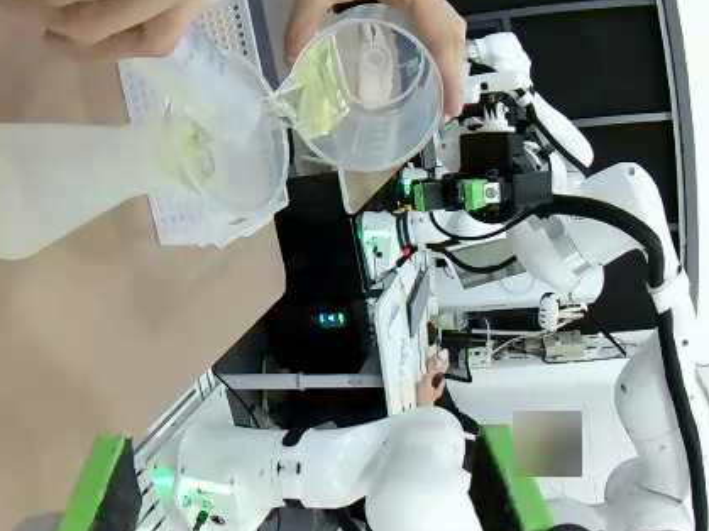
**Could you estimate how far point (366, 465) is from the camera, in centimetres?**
78.9 cm

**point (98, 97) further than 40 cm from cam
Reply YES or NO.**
YES

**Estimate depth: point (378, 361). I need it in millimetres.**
2093 mm

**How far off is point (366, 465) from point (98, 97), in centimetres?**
56.3 cm

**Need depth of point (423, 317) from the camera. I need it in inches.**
98.5 in

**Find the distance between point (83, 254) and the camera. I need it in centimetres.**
50.2 cm

